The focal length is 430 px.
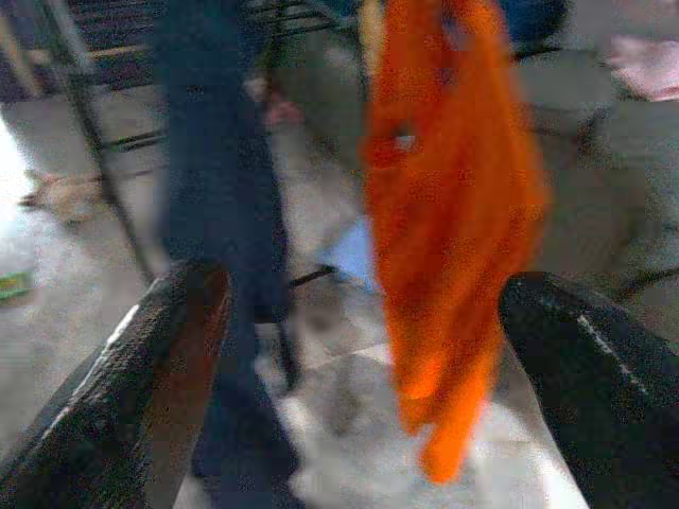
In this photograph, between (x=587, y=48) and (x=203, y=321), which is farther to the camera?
(x=587, y=48)

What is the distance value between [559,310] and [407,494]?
82.5 centimetres

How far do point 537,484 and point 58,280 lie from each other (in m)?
1.161

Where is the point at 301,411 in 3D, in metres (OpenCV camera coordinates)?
(-0.090, 0.325, 0.867)

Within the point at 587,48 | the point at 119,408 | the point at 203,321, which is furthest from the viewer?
the point at 587,48

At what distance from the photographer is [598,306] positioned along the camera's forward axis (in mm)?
74

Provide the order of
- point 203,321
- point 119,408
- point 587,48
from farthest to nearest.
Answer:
point 587,48, point 203,321, point 119,408

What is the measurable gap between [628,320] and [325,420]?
33.75 inches

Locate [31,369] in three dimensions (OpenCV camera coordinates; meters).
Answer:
(-0.664, 0.249, 0.895)

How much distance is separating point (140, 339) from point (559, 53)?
0.909m

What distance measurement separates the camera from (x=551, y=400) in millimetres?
80

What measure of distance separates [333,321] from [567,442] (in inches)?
37.30

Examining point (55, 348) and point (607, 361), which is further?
point (55, 348)

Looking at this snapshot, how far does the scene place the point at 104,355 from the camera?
0.062m

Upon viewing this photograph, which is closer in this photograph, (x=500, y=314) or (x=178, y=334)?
(x=178, y=334)

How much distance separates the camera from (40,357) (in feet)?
2.996

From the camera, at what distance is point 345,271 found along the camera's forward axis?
1045 mm

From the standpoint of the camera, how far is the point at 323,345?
38.16 inches

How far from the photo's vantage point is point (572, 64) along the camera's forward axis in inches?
28.94

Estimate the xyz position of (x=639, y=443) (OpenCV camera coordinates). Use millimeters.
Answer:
(42, 28, 61)

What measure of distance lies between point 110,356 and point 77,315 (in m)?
1.111

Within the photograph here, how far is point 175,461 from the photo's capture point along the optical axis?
0.071m

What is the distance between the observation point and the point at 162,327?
0.068 m
